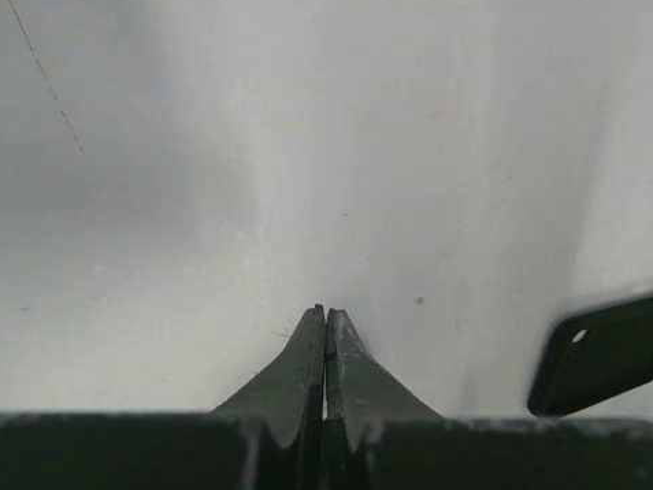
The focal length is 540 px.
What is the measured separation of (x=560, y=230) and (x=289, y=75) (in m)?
0.187

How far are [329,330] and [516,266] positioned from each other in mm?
187

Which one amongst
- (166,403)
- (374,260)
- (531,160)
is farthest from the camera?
(531,160)

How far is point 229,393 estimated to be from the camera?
0.215m

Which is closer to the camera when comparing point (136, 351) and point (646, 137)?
point (136, 351)

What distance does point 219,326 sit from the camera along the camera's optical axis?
200 mm

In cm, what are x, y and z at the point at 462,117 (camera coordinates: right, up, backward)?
(5.6, 5.3, -22.3)

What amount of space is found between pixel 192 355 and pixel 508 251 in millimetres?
167

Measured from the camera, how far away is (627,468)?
1.24 inches

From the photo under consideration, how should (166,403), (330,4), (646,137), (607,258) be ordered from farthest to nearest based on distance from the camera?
(607,258) > (646,137) > (166,403) > (330,4)

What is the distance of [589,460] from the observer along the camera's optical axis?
32 mm

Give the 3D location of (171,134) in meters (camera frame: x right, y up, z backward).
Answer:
(-0.048, 0.034, -0.165)

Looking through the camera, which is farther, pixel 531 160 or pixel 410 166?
pixel 531 160

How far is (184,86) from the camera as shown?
6.37 inches

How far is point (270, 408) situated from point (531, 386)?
304 mm

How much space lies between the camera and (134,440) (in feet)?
0.109

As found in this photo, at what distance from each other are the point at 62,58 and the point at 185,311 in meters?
0.090

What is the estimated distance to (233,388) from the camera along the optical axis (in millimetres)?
215

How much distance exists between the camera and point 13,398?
170 mm

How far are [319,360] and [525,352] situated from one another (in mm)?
252

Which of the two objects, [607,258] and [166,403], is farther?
[607,258]

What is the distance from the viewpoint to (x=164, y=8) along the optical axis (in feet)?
0.497

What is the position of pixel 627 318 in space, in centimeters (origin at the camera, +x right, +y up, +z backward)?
(20.6, -5.0, -36.0)
